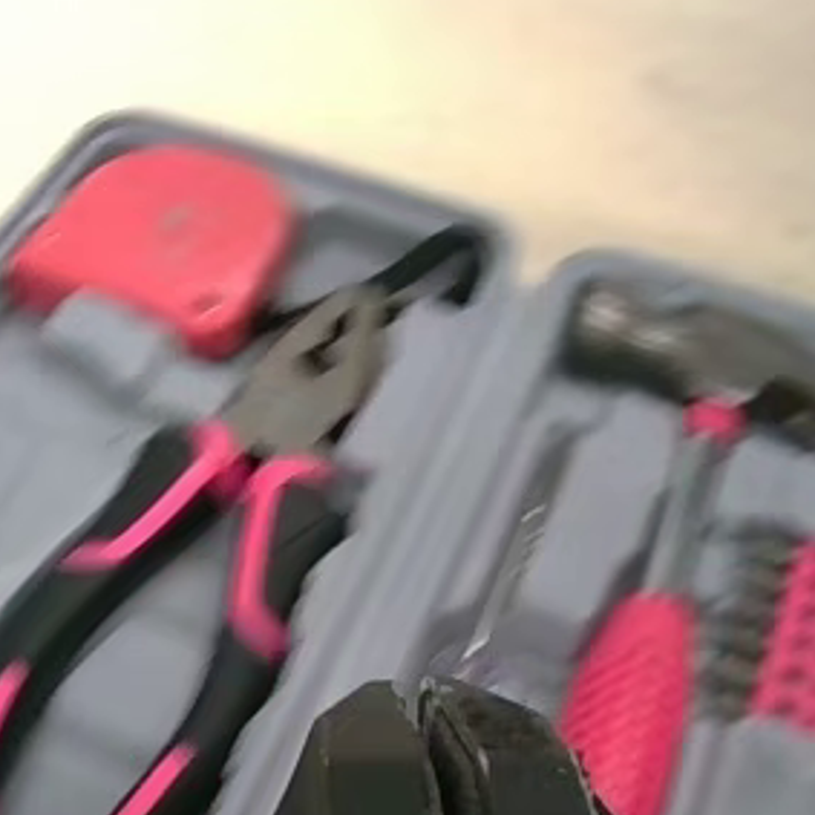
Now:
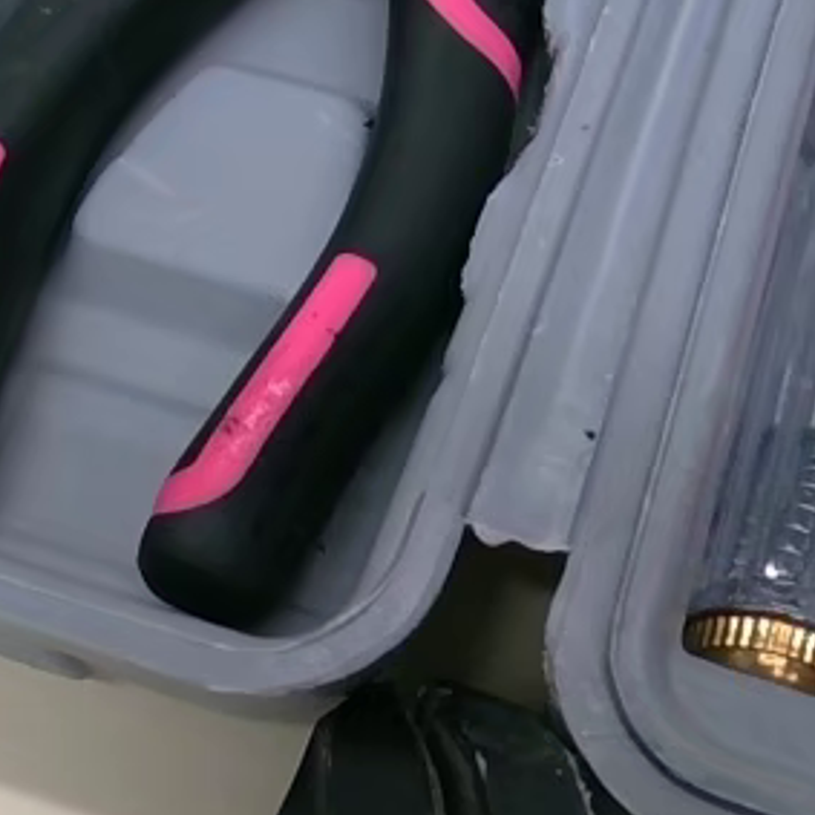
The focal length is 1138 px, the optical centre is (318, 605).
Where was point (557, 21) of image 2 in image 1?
[296, 630]
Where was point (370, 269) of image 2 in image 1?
[191, 751]
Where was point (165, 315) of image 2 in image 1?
[93, 753]
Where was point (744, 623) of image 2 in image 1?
out of view
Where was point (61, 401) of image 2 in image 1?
[36, 794]
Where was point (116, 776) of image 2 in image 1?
out of view
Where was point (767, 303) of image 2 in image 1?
hidden
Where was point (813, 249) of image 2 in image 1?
hidden
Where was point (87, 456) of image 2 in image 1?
out of view
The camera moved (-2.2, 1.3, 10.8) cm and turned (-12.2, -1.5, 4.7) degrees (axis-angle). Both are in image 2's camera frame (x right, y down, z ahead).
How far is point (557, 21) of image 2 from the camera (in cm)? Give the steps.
Match in image 1: (296, 630)
Lens distortion: small
Without the rotation = (296, 630) rotated by (12.2, 1.5, -4.7) degrees = (318, 386)
Disparity in y = 386 - 21 = 365 px
Pixels from centre = 386 - 605 = -219 px
Depth = (focal length * move down - pixels from centre * move ahead) / disparity = (1138 * 1.3 - (-219) * 10.8) / 365 = (1479.4 - (-2365.2)) / 365 = 3844.6 / 365 = 10.5 cm
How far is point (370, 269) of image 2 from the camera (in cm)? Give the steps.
Match in image 1: (191, 751)
Lens distortion: small
Without the rotation = (191, 751) rotated by (12.2, 1.5, -4.7) degrees = (224, 516)
Disparity in y = 516 - 269 = 247 px
Pixels from centre = 516 - 605 = -89 px
Depth = (focal length * move down - pixels from centre * move ahead) / disparity = (1138 * 1.3 - (-89) * 10.8) / 247 = (1479.4 - (-961.2)) / 247 = 2440.6 / 247 = 9.9 cm
